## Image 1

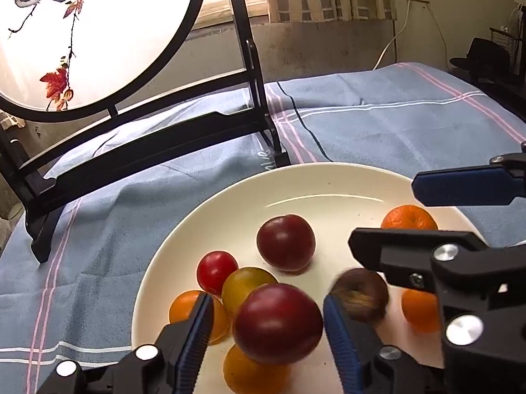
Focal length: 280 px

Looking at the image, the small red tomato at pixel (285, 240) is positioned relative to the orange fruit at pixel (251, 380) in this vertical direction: up.
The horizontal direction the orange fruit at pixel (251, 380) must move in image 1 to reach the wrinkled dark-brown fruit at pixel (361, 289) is right.
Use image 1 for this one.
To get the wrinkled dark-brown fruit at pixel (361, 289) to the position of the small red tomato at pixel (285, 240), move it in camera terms 0.038 m to the left, 0.025 m up and 0.049 m forward.
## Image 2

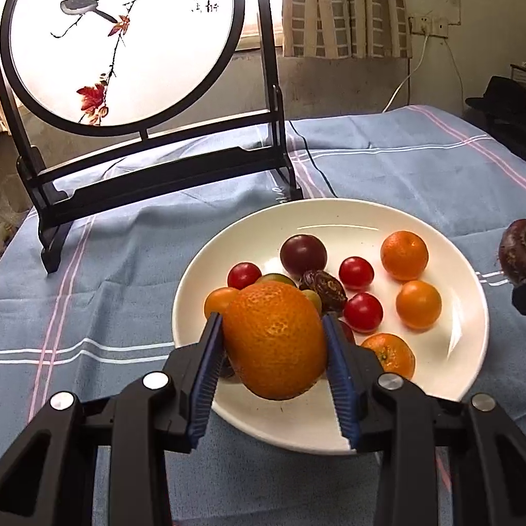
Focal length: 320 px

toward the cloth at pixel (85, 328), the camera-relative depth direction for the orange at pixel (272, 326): farther
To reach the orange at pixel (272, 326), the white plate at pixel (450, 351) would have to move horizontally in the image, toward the left.
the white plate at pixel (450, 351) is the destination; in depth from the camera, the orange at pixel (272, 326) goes farther
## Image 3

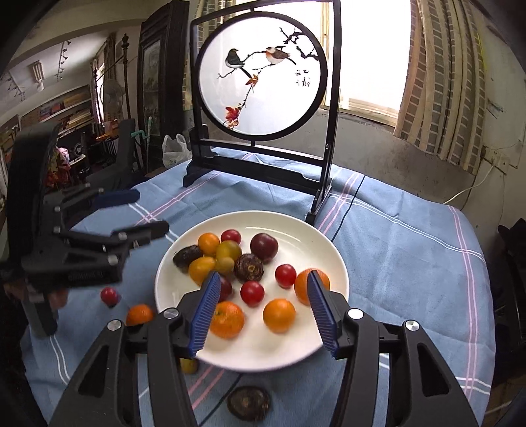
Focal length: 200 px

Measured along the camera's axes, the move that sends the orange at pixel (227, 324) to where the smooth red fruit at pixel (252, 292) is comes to 0.026 m to the right, 0.024 m up and 0.039 m forward.
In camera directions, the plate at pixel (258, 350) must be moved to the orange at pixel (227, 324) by 0.033 m to the left, 0.035 m up and 0.001 m back.
